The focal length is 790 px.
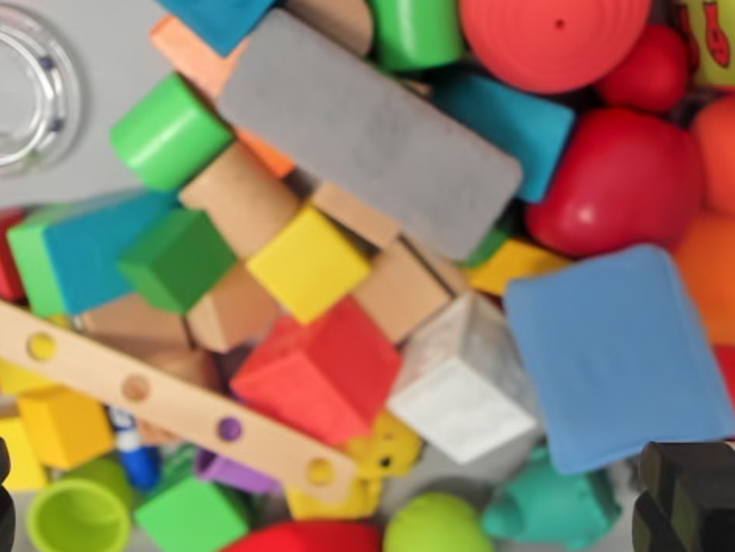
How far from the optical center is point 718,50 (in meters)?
0.35

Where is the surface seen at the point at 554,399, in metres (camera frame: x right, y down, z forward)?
(0.086, 0.057, 0.369)

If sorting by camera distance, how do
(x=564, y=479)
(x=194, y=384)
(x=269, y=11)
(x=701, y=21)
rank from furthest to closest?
1. (x=564, y=479)
2. (x=194, y=384)
3. (x=701, y=21)
4. (x=269, y=11)

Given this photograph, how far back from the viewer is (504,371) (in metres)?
0.40

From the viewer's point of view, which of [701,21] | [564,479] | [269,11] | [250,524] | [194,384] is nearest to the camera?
[269,11]

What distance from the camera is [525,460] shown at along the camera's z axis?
47.4 centimetres

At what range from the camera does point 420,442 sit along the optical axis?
448 mm

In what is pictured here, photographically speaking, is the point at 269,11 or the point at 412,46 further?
the point at 412,46

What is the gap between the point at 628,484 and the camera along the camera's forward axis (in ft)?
1.49

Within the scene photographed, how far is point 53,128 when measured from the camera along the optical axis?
0.40 m

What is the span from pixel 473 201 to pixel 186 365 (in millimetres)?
181

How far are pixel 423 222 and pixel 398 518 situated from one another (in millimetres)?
194

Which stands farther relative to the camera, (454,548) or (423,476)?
(423,476)

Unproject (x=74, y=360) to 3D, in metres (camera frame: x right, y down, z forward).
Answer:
(-0.146, 0.042, 0.395)

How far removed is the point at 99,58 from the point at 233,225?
11.4 cm

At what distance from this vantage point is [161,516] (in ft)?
1.46

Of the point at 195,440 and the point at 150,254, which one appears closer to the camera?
the point at 150,254

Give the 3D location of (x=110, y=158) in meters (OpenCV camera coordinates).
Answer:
(-0.136, -0.062, 0.416)

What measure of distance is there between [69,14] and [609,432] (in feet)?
1.09

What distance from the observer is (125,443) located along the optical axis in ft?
1.47

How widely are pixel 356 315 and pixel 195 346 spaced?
9.6 centimetres

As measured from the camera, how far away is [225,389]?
45.2cm

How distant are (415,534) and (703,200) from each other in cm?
23.2
